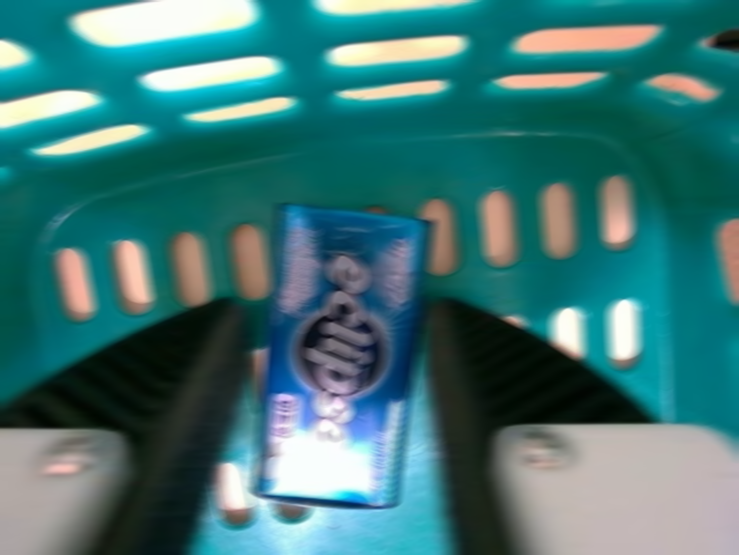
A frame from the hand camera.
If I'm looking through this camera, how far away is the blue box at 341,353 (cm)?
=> 11.3 centimeters
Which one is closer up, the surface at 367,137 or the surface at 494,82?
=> the surface at 494,82
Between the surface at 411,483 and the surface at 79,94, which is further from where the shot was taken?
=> the surface at 411,483
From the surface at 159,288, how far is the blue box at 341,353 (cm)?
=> 6.1 centimeters
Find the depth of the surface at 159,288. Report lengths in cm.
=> 13.4 centimeters
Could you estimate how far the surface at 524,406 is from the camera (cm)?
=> 8.2 centimeters
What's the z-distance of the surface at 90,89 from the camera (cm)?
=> 7.8 centimeters
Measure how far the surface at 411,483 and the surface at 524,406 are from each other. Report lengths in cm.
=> 7.6 centimeters
